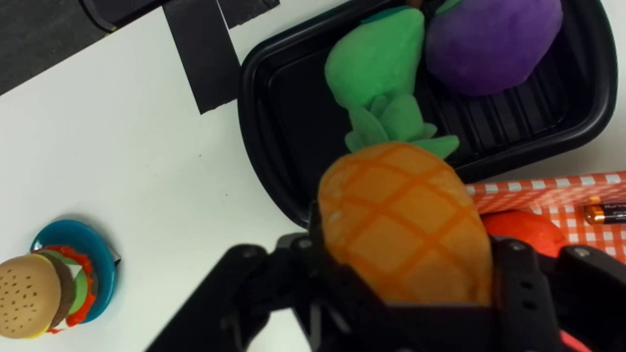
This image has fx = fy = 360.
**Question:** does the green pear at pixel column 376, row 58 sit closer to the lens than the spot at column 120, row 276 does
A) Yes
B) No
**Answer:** A) Yes

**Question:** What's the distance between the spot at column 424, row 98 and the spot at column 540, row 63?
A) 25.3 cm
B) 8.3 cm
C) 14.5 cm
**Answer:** B) 8.3 cm

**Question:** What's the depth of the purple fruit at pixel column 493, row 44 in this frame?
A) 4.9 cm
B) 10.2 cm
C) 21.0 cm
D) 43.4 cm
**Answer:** C) 21.0 cm

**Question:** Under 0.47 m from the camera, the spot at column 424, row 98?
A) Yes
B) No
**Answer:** A) Yes

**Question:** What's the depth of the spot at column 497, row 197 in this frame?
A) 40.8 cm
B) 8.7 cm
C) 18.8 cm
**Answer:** C) 18.8 cm

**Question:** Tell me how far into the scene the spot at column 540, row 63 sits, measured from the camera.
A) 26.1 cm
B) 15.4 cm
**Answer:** A) 26.1 cm

